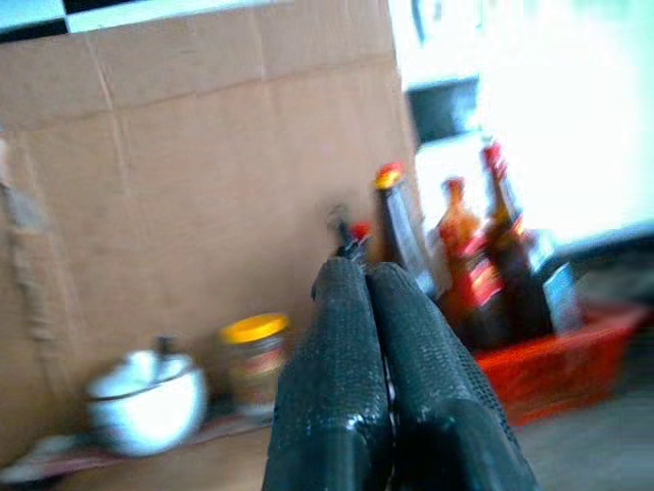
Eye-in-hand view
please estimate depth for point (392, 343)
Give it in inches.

Roughly 2.7 inches from the viewpoint.

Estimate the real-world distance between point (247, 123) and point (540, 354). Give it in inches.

Estimated: 17.3 inches.

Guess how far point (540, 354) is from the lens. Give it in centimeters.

Close to 37.0 centimeters.

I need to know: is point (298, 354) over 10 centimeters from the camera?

no

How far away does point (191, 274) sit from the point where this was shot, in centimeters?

Depth: 56.7 centimeters.

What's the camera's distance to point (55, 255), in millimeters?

I'd say 554 millimeters.

